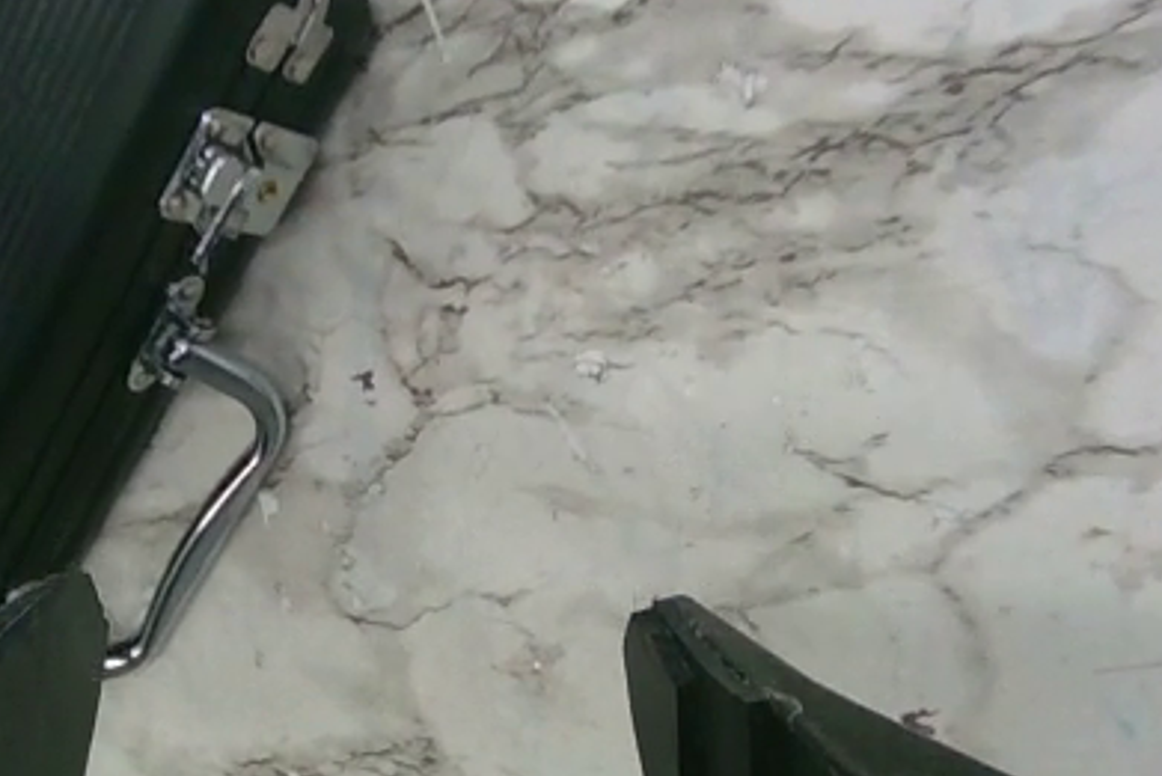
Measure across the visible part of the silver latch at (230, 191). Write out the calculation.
Physical size: about 3.9 cm
Edges: (194, 262), (266, 122)
Apparent size = sqrt((266 - 194)^2 + (262 - 122)^2) = 157 px
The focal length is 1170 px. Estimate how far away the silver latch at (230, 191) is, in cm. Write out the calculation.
Depth = focal length * physical size / apparent size = 1170 * 3.9 / 157 = 29.1 cm
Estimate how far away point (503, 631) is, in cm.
28.9
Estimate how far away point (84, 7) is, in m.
0.26
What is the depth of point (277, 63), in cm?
26.3
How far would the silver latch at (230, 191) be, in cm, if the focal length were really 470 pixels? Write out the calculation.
Depth = focal length * physical size / apparent size = 470 * 3.9 / 157 = 11.7 cm
